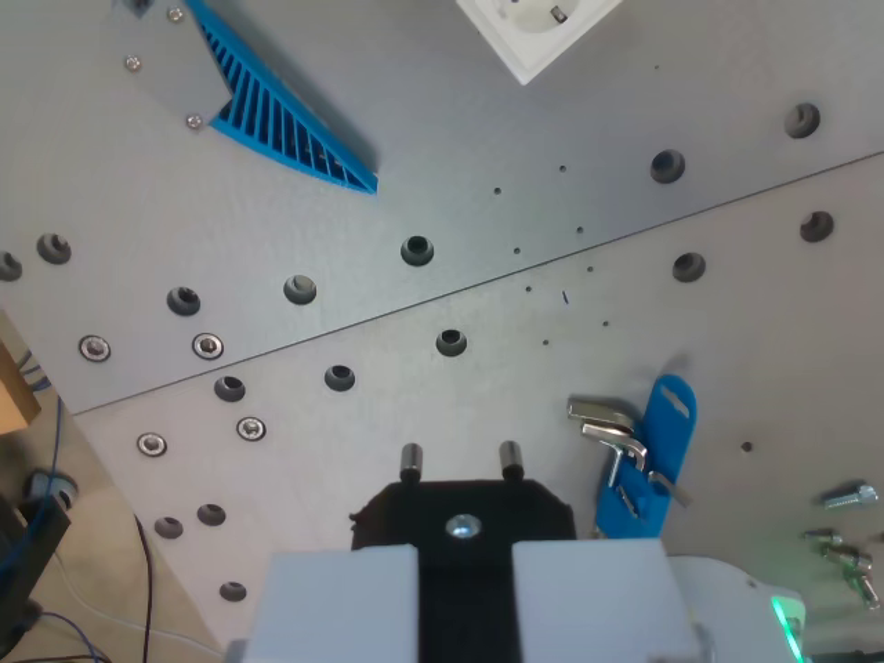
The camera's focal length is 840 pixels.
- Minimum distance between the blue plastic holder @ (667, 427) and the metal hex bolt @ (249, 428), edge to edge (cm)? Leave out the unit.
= 21.1
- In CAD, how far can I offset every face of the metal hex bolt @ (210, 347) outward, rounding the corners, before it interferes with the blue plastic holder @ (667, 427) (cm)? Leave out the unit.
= 24.5
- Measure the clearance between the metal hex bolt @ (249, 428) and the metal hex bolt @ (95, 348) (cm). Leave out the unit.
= 8.3
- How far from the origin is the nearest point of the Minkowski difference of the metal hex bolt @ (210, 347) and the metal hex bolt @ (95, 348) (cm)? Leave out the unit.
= 4.7
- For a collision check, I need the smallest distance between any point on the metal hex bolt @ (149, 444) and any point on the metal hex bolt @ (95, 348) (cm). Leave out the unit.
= 5.4
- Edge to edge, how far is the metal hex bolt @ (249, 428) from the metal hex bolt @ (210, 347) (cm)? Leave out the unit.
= 4.4
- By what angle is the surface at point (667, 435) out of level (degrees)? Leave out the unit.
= 76
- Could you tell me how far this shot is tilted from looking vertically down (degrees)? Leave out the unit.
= 26
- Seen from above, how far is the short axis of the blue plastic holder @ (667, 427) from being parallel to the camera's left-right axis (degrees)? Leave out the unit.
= 15
